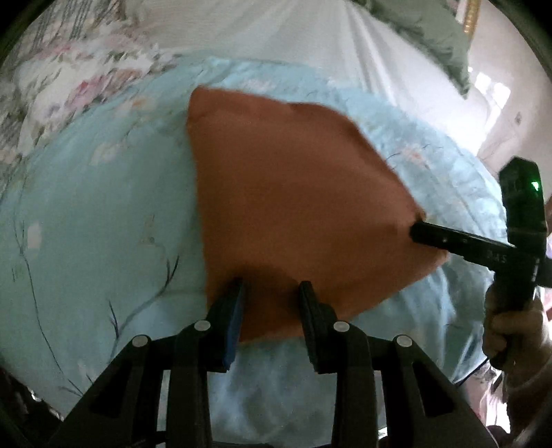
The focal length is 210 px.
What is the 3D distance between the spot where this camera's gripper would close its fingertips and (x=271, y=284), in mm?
11

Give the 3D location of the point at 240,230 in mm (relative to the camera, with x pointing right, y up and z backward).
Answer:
(-19, 1, -130)

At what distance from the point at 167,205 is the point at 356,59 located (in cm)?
61.2

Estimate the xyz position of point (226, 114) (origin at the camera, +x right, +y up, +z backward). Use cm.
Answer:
(-5.2, 13.5, -21.7)

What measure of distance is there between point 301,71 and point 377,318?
564mm

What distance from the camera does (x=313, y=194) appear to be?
0.524 ft

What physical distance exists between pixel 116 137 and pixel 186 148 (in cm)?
11.7

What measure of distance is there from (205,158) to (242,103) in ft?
0.445

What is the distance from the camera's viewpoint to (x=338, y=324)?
7.8 cm

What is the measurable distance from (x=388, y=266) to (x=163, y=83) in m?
0.485

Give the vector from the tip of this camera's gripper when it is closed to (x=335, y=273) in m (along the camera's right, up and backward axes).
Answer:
(0.042, 0.008, -0.002)

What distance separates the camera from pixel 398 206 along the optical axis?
0.187m

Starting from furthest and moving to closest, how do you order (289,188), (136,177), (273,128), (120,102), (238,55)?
(238,55) → (120,102) → (273,128) → (136,177) → (289,188)

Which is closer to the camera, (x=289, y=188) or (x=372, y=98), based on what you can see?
(x=289, y=188)

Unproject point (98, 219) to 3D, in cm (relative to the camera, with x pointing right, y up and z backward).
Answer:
(-15.6, 1.2, -14.5)

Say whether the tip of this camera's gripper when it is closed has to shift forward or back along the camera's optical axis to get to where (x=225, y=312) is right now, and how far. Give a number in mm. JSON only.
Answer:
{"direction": "back", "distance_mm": 43}

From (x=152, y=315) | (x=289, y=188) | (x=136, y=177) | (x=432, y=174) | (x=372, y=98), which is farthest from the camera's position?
(x=372, y=98)

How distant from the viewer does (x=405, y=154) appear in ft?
1.212

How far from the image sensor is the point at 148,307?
0.117 m

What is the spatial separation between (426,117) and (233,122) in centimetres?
73.0

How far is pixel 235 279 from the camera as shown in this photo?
11.8 cm

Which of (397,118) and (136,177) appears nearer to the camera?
(136,177)

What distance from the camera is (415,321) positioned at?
15.0 centimetres

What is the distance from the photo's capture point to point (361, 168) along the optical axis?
0.681ft

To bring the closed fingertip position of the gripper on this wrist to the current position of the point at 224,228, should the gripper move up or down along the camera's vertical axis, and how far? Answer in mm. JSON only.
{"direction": "up", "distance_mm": 37}

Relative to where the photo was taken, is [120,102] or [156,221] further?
[120,102]

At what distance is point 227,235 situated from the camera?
128 mm
